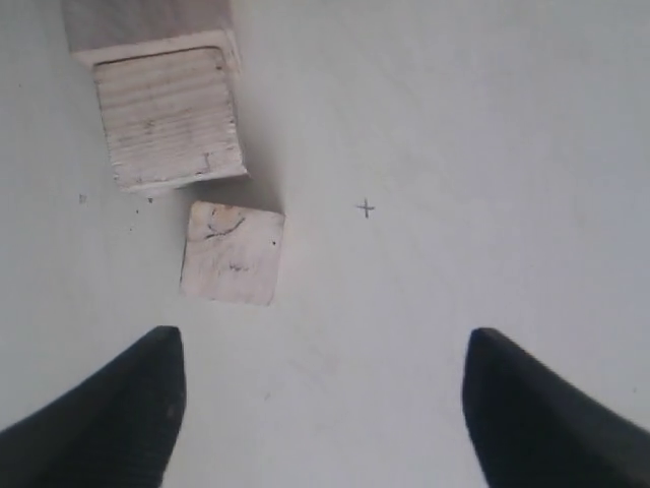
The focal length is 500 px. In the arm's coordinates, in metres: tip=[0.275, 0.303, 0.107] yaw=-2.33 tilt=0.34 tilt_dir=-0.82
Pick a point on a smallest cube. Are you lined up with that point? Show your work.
Smallest cube: pixel (234, 244)
Where the gripper would land: (311, 284)
Error right in the picture ≈ -0.033 m
Error up in the picture ≈ 0.021 m
Picture right, in the arm's axes = (cos(yaw), sin(yaw)) = (cos(-2.33), sin(-2.33)) = (-0.688, -0.725)
Picture up, in the arm's axes = (-sin(yaw), cos(yaw)) = (0.725, -0.688)
Move = error right * picture right + error up * picture up = -0.033 * (-0.688, -0.725) + 0.021 * (0.725, -0.688) = (0.038, 0.009) m
New position = tip + move = (0.275, 0.303) + (0.038, 0.009) = (0.313, 0.312) m
Length of the move = sqrt(0.038^2 + 0.009^2) = 0.039 m
Lined up (within 0.02 m)? 0.039 >= 0.02, so no
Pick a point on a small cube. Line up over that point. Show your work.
Small cube: pixel (168, 112)
Where the gripper would land: (311, 284)
Error right in the picture ≈ -0.058 m
Error up in the picture ≈ 0.073 m
Picture right, in the arm's axes = (cos(yaw), sin(yaw)) = (cos(-2.33), sin(-2.33)) = (-0.688, -0.725)
Picture up, in the arm's axes = (-sin(yaw), cos(yaw)) = (0.725, -0.688)
Move = error right * picture right + error up * picture up = -0.058 * (-0.688, -0.725) + 0.073 * (0.725, -0.688) = (0.093, -0.008) m
New position = tip + move = (0.275, 0.303) + (0.093, -0.008) = (0.368, 0.295) m
Length of the move = sqrt(0.093^2 + (-0.008)^2) = 0.093 m
Lined up already (within 0.02 m)? 0.093 >= 0.02, so no
